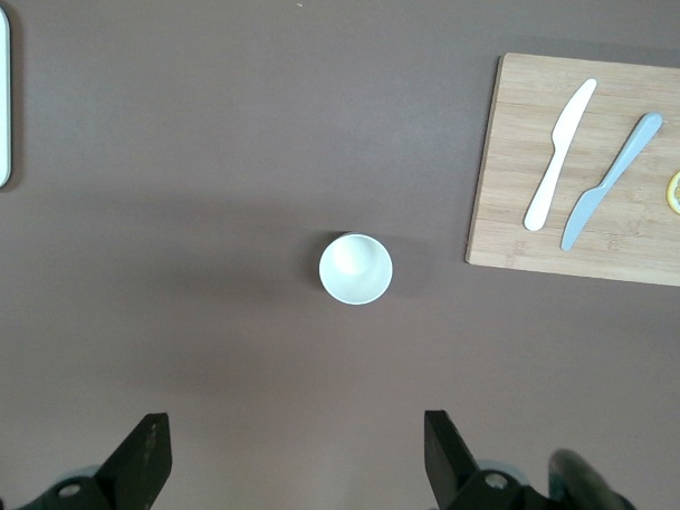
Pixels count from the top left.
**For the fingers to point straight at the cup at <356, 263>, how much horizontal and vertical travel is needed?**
52 millimetres to the right and 14 millimetres up

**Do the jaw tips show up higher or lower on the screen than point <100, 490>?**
higher

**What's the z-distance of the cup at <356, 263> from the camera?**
522 millimetres

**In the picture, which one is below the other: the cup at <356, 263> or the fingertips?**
the fingertips

